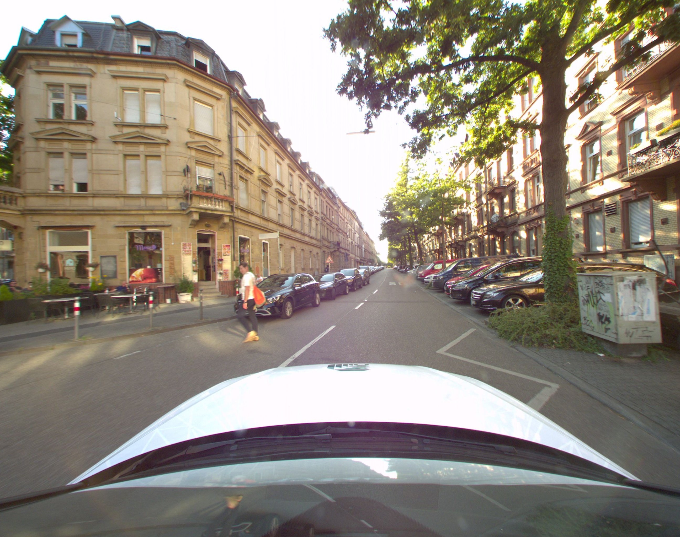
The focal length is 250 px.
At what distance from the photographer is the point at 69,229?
1261 centimetres

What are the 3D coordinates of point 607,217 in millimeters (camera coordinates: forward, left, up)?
(12606, -13010, 2415)

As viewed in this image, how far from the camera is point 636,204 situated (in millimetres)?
11349

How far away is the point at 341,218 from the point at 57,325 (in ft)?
148

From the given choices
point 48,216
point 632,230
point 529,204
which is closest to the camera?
point 632,230

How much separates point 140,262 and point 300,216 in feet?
52.7

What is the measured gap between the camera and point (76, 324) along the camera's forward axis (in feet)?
27.8

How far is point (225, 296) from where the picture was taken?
14246 mm

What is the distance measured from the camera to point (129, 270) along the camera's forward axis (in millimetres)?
13109

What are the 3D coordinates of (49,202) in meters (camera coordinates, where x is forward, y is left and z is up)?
(12.63, 14.67, 3.19)

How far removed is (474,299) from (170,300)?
13890 millimetres

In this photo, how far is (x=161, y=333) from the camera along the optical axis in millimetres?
7254

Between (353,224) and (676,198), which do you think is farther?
(353,224)

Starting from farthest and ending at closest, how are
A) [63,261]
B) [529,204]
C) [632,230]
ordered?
[529,204]
[63,261]
[632,230]

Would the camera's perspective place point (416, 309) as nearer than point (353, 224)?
Yes

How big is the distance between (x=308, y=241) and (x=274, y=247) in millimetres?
8692

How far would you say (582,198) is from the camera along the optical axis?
14174 millimetres

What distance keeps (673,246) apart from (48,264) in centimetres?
2728

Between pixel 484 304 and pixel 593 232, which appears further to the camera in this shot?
pixel 593 232

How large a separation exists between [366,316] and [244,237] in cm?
1173

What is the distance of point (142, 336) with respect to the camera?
6.92m

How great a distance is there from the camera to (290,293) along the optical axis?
867 centimetres

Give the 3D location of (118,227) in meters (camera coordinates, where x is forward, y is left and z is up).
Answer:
(13.00, 11.57, 1.97)
